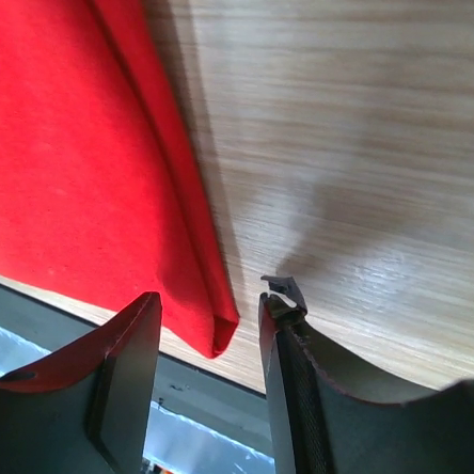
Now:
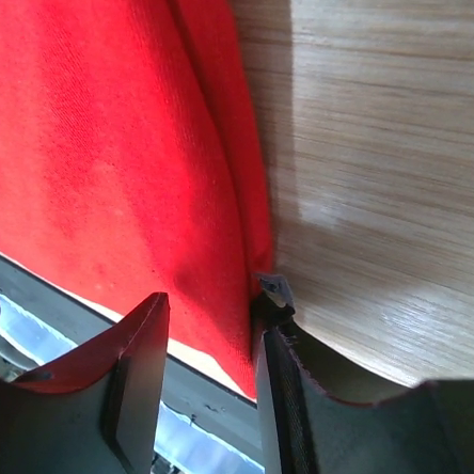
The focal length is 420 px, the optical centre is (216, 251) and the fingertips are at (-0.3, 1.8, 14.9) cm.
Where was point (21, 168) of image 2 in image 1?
out of view
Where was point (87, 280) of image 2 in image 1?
[39, 267]
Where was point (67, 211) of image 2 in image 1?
[11, 197]
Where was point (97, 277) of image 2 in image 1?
[49, 262]
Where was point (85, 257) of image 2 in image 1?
[35, 243]
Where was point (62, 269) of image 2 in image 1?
[13, 259]
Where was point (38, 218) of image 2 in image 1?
out of view
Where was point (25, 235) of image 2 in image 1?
out of view
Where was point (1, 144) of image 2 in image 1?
out of view
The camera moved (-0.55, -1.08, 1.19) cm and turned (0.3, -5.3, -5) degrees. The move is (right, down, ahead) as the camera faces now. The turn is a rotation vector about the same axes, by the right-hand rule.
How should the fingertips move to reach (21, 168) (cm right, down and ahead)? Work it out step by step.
Match in image 1: out of view, so can't triangulate
Estimated depth ≈ 14.5 cm
Right of the camera = (x - centre x) · depth / focal length = (21 - 216) · 14.5 / 420 = -6.7 cm
Down from the camera = (y - centre y) · depth / focal length = (168 - 251) · 14.5 / 420 = -2.9 cm
Offset = (right, down, depth) - fingertips = (-6.7, -2.9, 14.5) - (-0.3, 1.8, 14.9) = (-6.4, -4.7, -0.4) cm
Between the fingers? no
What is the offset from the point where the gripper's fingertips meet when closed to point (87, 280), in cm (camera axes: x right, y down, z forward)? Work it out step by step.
Match in image 1: (39, 267)
Lens distortion: small
Without the rotation = (39, 267) rotated by (-0.3, 5.3, 5) degrees = (82, 255)
Shift in y = 255 - 280 = -25 px
Pixels from centre = 255 - 251 = 4 px
Depth = (focal length · move down - pixels from centre · move ahead) / shift = (420 · (-1.08) - 4 · 1.19) / (-25) = (-453.6 - 4.76) / (-25) = -458.36 / (-25) = 18.3 cm
Right of the camera = (x - centre x) · depth / focal length = (87 - 216) · 18.3 / 420 = -5.6 cm
Down from the camera = (y - centre y) · depth / focal length = (280 - 251) · 18.3 / 420 = 1.3 cm
Offset = (right, down, depth) - fingertips = (-5.6, 1.3, 18.3) - (-0.3, 1.8, 14.9) = (-5.3, -0.5, 3.4) cm
Between the fingers? no
